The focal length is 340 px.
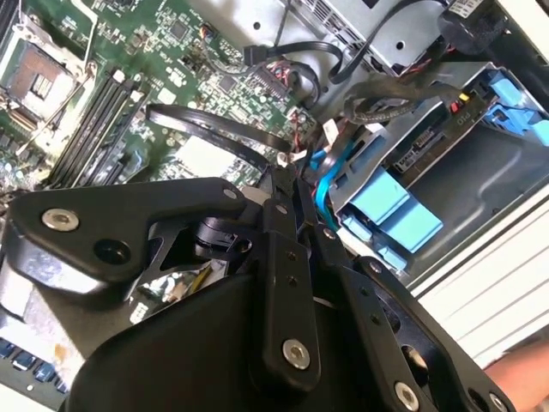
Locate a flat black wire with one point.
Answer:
[220,121]

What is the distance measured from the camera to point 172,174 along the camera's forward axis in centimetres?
33.9

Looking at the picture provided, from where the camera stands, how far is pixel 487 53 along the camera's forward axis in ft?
0.581

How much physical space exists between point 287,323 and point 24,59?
359 mm

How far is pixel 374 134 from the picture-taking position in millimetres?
236

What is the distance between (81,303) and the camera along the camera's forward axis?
66mm

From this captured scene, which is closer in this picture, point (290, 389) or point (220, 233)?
point (290, 389)

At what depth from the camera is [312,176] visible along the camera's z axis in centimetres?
24.9

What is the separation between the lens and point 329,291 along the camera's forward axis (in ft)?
0.320

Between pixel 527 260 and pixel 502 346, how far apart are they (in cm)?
13.1

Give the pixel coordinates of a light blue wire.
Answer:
(322, 184)

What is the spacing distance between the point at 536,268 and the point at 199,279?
0.381 m

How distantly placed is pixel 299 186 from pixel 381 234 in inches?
3.58

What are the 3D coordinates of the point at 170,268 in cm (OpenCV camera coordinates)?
(-3.1, 1.9, 10.3)

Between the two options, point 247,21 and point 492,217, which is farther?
point 247,21

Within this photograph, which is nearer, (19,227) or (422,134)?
(19,227)

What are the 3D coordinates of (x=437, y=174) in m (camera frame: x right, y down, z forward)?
(0.129, -0.024, 0.266)

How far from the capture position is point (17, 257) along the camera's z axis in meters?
0.063

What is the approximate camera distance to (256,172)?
1.089 feet
